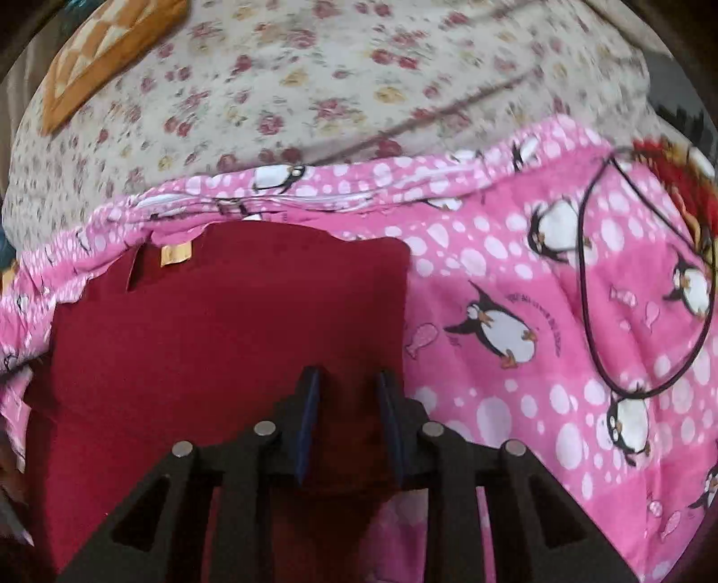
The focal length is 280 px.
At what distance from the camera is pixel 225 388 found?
125mm

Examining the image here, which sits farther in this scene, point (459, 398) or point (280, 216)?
point (280, 216)

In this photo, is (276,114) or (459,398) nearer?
(459,398)

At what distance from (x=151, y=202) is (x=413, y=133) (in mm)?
277

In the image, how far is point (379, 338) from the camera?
129mm

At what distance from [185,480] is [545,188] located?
272 millimetres

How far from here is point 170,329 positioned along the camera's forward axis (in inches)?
6.14

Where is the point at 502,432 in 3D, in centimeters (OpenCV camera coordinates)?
(6.9, 5.6, 9.9)

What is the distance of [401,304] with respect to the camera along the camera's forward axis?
5.70 inches

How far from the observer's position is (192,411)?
4.68 inches

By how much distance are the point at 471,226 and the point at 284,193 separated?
0.545ft

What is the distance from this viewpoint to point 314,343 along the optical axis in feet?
0.423

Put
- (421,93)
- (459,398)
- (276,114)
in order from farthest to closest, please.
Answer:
1. (276,114)
2. (421,93)
3. (459,398)

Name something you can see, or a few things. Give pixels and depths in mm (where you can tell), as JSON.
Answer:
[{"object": "floral bedsheet", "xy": [337, 90], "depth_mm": 208}, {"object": "thin black cord", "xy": [584, 291]}, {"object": "orange patterned cushion", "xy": [103, 50]}, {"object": "pink blanket", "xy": [539, 337], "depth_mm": 126}]

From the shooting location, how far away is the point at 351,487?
0.091m

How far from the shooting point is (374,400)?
11.3 cm

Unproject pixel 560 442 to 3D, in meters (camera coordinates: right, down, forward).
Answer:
(0.099, 0.063, 0.087)

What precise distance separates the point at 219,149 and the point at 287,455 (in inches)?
11.27
